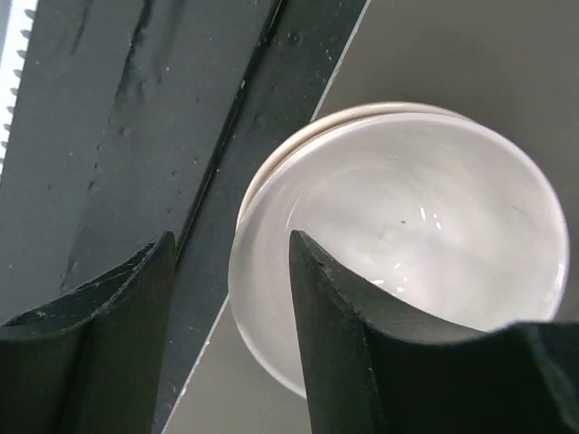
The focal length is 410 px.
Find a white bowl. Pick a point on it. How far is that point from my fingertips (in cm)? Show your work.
Where the fingertips would meet: pixel (231, 240), depth ≈ 14.9 cm
White bowl: pixel (425, 202), depth ≈ 18.4 cm
Ahead = object depth - fingertip depth = 18.4 - 14.9 = 3.5 cm
Right of the fingertips ≈ 8.6 cm
Down from the fingertips ≈ -1.2 cm
Distance = √(ahead² + right² + down²) = √(3.5² + 8.6² + (-1.2)²) = 9.4 cm
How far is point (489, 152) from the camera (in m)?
0.14
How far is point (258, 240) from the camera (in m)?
0.16
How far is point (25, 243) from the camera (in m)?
0.26
